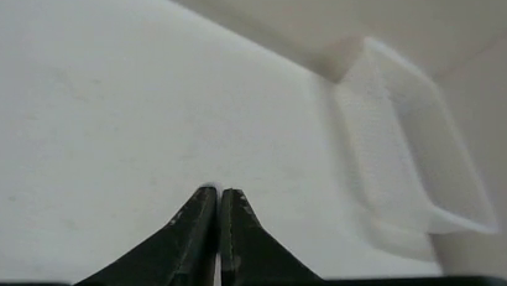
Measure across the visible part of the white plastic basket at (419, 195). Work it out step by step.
Actual span ≈ 34.6 cm
Opposite edges: (360, 47), (443, 232)
Span in pixels = √((443 - 360)² + (232 - 47)²) = 203 px
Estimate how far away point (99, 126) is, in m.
0.498
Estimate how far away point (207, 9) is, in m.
0.735
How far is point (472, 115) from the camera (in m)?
0.904
